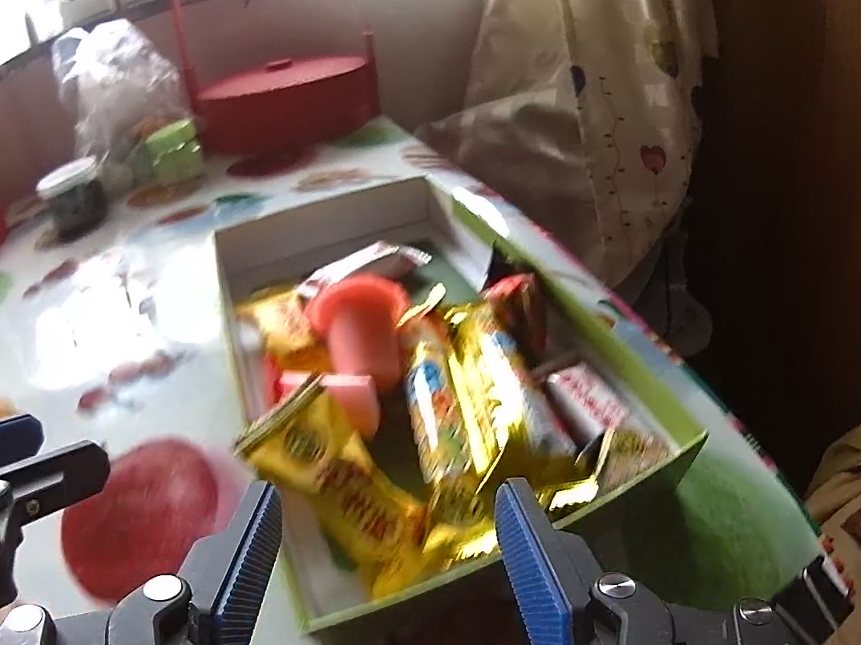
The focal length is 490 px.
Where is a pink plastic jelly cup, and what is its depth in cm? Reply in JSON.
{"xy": [353, 314], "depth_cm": 21.0}
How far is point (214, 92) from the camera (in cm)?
48.6
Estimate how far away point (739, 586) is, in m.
0.134
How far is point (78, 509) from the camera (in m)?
0.190
